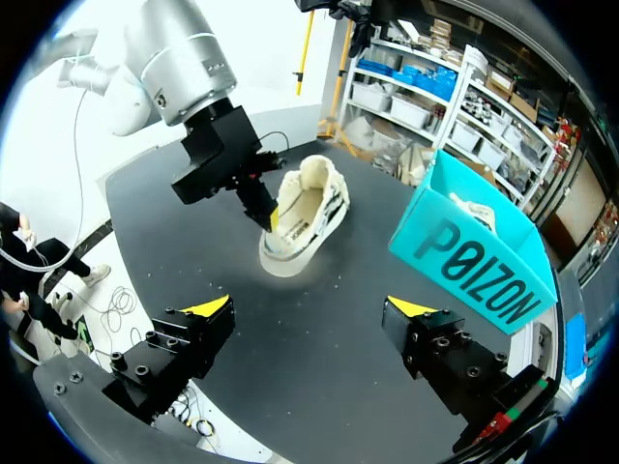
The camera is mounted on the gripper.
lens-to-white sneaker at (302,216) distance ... 33 cm
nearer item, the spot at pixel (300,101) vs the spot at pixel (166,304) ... the spot at pixel (166,304)
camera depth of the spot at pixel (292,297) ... 29 cm
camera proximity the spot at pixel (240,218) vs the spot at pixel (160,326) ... the spot at pixel (160,326)
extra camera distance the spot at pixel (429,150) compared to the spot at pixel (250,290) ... 141 cm
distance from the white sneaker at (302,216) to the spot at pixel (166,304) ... 26 cm
